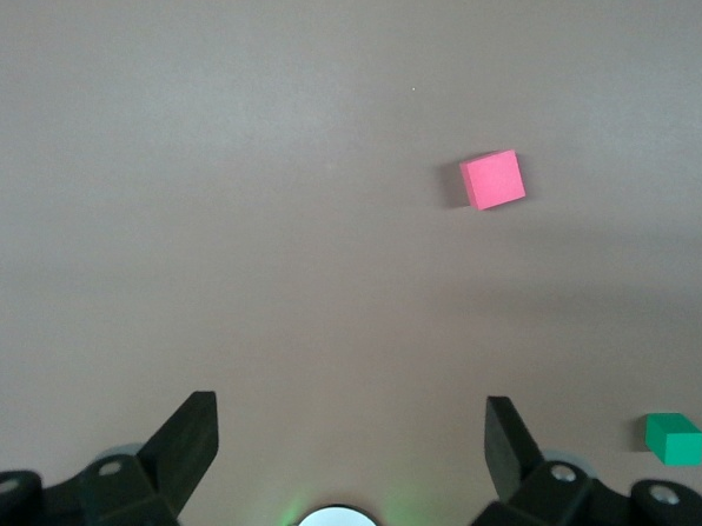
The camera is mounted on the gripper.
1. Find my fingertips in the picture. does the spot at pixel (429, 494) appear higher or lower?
Lower
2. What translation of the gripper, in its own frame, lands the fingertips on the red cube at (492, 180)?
Right by 14.5 cm, then up by 11.0 cm, then forward by 39.8 cm
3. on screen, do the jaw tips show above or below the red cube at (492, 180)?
Below
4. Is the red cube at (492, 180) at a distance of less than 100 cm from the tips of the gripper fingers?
Yes
